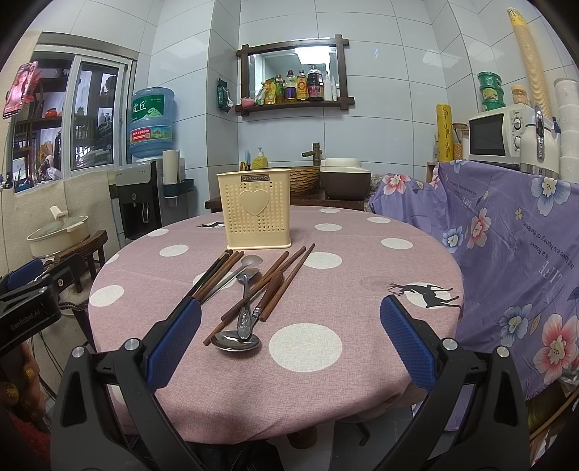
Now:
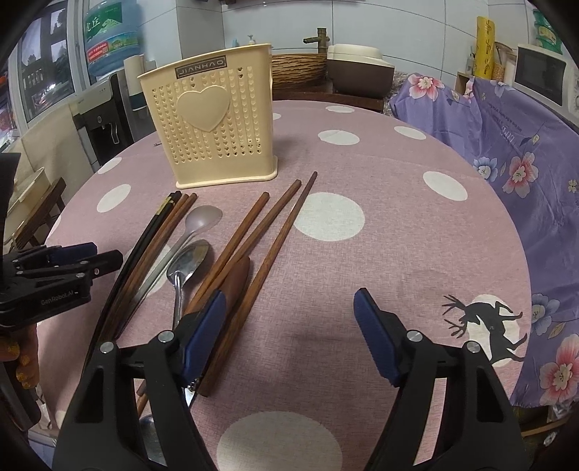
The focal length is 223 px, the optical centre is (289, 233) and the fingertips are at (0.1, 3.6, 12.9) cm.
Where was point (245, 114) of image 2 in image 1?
[276, 208]
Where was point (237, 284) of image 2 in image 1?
[278, 280]
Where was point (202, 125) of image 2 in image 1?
[252, 211]
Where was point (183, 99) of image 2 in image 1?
[243, 194]
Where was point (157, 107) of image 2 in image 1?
[227, 196]
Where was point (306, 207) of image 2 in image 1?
[310, 257]
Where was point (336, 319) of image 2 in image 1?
[328, 292]
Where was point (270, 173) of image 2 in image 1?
[287, 244]
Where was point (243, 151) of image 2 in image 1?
[273, 229]
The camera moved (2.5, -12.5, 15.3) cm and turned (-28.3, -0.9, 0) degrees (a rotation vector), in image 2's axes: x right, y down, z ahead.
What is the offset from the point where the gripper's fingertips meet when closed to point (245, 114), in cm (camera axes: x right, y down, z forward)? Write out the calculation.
In image 1: (276, 208)
Lens distortion: too large to triangulate
Estimated depth: about 19.8 cm
Right of the camera: about -4.5 cm
Down from the camera: about -12.0 cm
From the fingertips = (right, down, depth) - fingertips = (-4.5, -12.0, 19.8) - (0.1, 3.6, 12.9) = (-4.6, -15.6, 6.9) cm
Between the fingers? no
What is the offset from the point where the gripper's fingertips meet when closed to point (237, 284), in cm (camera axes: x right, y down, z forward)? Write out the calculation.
In image 1: (278, 280)
Lens distortion: small
Without the rotation = (278, 280) rotated by (28.3, 0.9, 0) degrees = (281, 167)
Disparity in y = 167 - 284 = -117 px
Pixels from centre = 167 - 233 = -66 px
Depth = (focal length * move down - pixels from centre * move ahead) / disparity = (223 * (-12.5) - (-66) * 15.3) / (-117) = (-2787.5 - (-1009.8)) / (-117) = -1777.7 / (-117) = 15.2 cm
Right of the camera: about -3.7 cm
Down from the camera: about 3.6 cm
From the fingertips = (right, down, depth) - fingertips = (-3.7, 3.6, 15.2) - (0.1, 3.6, 12.9) = (-3.8, 0.0, 2.3) cm
Between the fingers? no
